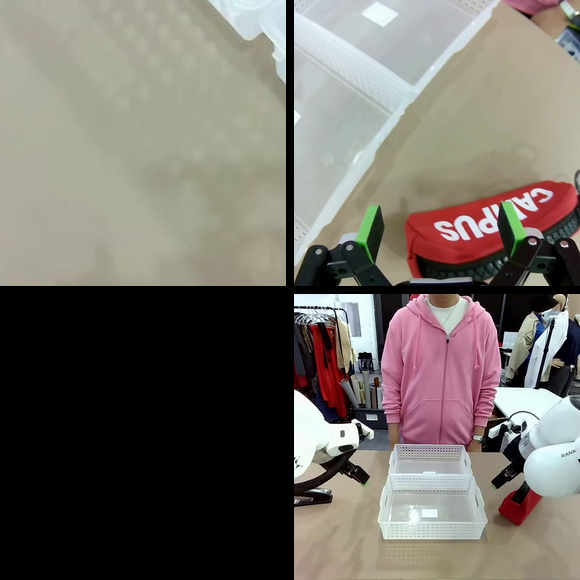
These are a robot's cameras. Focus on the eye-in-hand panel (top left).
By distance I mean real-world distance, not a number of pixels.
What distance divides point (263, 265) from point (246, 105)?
0.293ft

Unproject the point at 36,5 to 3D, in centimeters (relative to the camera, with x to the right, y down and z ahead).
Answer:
(-6.9, -8.9, 29.4)

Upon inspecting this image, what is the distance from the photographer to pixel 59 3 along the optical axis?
0.291 m

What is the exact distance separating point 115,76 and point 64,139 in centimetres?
4.8

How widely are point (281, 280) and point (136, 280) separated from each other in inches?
3.18

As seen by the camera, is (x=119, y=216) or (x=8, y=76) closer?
(x=119, y=216)

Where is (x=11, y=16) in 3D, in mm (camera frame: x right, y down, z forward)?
(-86, -84, 297)

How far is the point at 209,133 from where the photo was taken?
0.861 ft

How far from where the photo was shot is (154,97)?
0.271 m

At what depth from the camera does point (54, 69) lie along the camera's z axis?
285mm

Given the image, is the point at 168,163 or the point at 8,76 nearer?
the point at 168,163

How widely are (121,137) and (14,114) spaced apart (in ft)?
0.228

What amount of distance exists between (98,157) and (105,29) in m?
0.078

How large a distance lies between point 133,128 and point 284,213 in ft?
0.318

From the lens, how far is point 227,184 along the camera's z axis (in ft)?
0.843

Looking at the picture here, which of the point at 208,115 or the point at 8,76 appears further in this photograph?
the point at 8,76

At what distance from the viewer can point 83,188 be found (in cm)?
27.2

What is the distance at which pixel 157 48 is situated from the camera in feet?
0.901

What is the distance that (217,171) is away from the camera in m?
0.259

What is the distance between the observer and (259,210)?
0.252 metres

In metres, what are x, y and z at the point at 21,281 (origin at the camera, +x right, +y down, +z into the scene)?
(-0.073, 0.083, 0.271)
